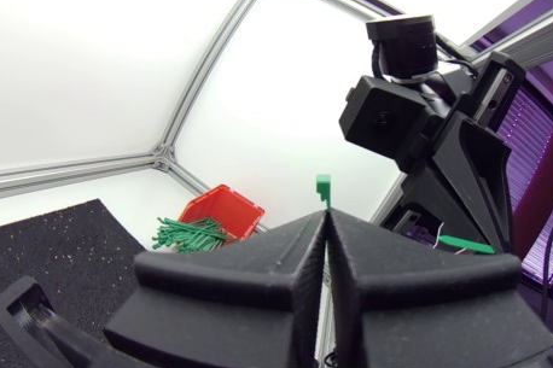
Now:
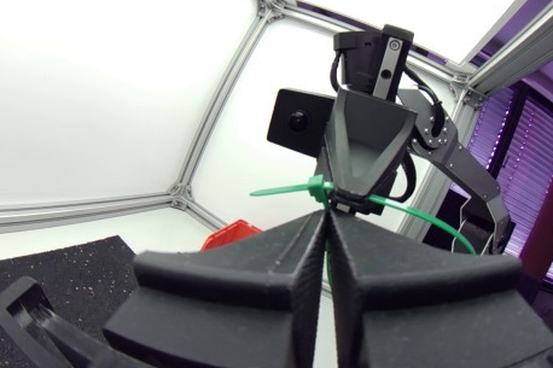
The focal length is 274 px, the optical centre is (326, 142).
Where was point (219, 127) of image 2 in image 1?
[206, 88]
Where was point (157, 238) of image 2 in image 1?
[138, 201]
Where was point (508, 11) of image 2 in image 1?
[519, 2]
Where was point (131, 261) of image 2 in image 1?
[110, 226]
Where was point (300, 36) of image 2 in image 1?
[298, 1]
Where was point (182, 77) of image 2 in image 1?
[173, 36]
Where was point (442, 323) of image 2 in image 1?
on the gripper
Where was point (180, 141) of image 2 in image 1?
[166, 101]
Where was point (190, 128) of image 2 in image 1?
[176, 88]
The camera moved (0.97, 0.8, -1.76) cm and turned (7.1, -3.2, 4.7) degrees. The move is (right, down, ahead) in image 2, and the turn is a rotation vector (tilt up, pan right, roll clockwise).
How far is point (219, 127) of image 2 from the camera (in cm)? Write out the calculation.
Same point in image 1: (206, 88)
Lens distortion: too large to triangulate
Estimated depth: about 87.0 cm
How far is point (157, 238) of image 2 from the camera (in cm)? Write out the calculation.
Same point in image 1: (138, 201)
Lens distortion: too large to triangulate
Estimated depth: about 58.8 cm
